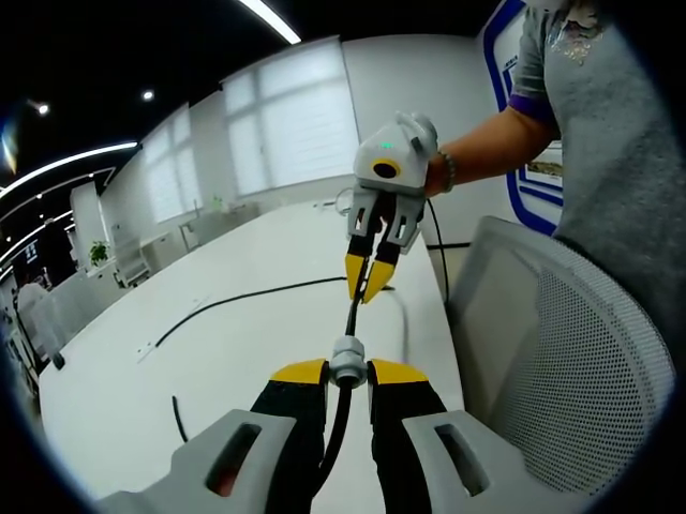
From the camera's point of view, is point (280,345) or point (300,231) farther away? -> That would be point (300,231).
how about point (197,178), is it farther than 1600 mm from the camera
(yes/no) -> yes
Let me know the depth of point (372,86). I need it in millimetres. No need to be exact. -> The depth is 2019 mm.
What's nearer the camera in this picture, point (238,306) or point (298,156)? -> Point (238,306) is closest.
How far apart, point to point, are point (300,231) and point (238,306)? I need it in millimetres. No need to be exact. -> Somewhere around 604 mm.
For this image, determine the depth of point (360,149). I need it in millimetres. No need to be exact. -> About 202 mm.
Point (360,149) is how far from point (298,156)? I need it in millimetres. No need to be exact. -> ~2666 mm
